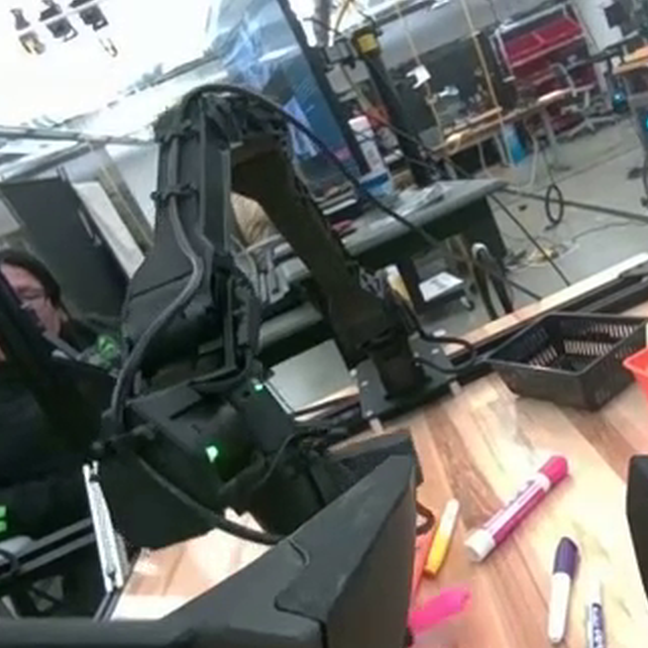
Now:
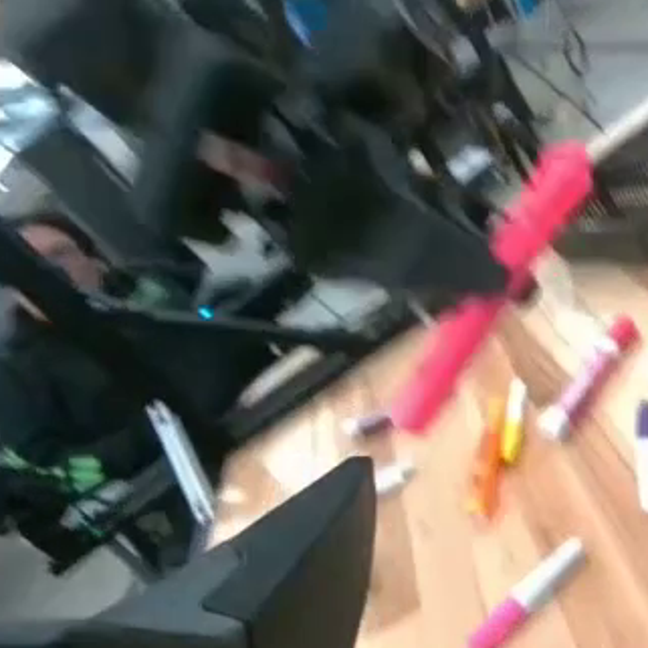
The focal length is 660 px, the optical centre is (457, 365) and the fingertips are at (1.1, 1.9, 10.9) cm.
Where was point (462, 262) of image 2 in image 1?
[419, 384]
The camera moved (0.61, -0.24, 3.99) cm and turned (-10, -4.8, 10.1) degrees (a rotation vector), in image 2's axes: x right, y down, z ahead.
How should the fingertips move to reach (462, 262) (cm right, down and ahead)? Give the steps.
Same point in image 1: (419, 384)
Lens distortion: small, but there's too little parallax to triangulate reliably
Estimated depth ≈ 23.5 cm
Right of the camera = (x − centre x) × depth ÷ focal length = (462 − 457) × 23.5 ÷ 660 = 0.2 cm
Down from the camera = (y − centre y) × depth ÷ focal length = (262 − 365) × 23.5 ÷ 660 = -3.7 cm
Offset = (right, down, depth) − fingertips = (0.2, -3.7, 23.5) − (1.1, 1.9, 10.9) = (-0.9, -5.6, 12.6) cm
Between the fingers? no
